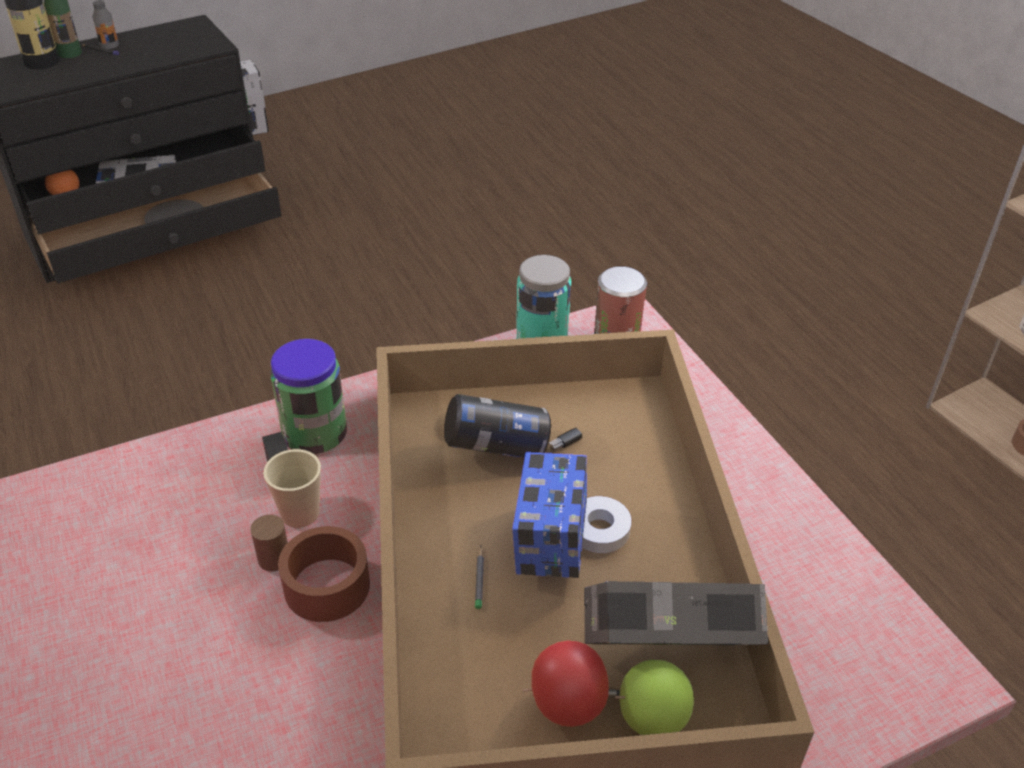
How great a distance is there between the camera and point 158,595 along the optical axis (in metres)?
1.193

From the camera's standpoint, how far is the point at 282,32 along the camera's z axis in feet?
12.099

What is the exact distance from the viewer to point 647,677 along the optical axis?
3.395 feet

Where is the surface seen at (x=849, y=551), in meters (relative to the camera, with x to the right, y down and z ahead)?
(0.398, 0.197, 1.252)

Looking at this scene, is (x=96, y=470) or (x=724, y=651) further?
(x=96, y=470)

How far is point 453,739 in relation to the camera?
3.489 feet

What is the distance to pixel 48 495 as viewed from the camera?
4.273ft

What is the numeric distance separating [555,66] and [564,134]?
0.516 meters

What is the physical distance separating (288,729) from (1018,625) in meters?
1.650

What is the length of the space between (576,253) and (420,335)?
57.4cm

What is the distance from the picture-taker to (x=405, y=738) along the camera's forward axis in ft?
3.490

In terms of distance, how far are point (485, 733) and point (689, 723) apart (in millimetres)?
208

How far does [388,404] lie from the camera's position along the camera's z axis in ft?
4.361

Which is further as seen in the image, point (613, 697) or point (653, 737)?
point (613, 697)

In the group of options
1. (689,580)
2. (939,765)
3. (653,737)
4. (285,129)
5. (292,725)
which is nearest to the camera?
(653,737)

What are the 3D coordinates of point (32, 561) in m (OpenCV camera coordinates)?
(-0.554, 0.205, 1.227)

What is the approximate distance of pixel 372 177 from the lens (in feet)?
11.120
